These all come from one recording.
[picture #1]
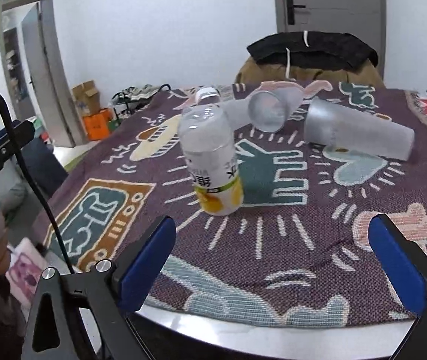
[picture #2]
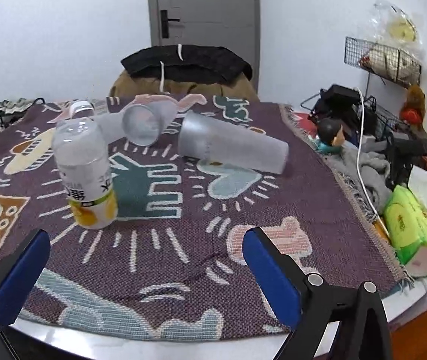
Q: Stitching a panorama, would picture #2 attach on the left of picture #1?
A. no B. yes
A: A
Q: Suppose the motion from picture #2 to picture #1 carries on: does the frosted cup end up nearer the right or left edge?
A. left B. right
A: B
